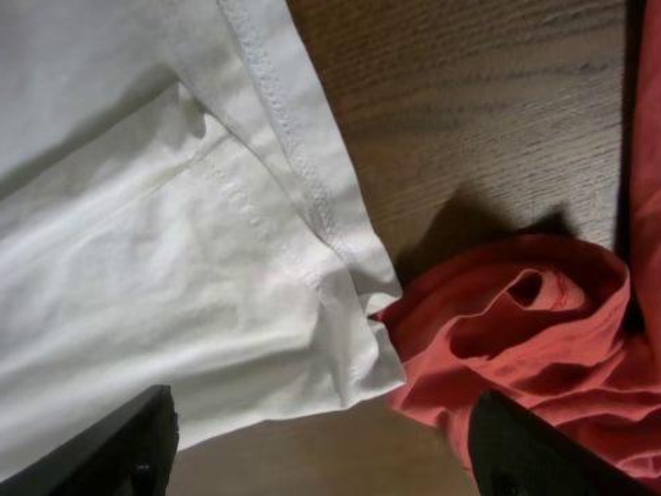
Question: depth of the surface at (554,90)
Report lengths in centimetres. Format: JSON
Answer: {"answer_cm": 15.8}

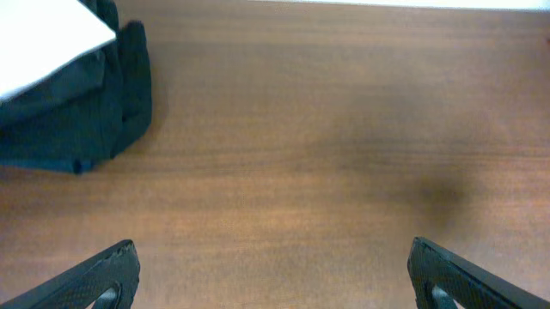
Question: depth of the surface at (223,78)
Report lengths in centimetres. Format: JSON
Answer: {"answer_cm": 47.0}

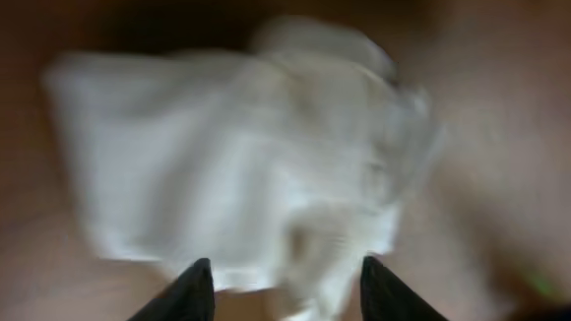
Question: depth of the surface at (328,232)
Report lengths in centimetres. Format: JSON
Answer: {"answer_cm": 27.2}

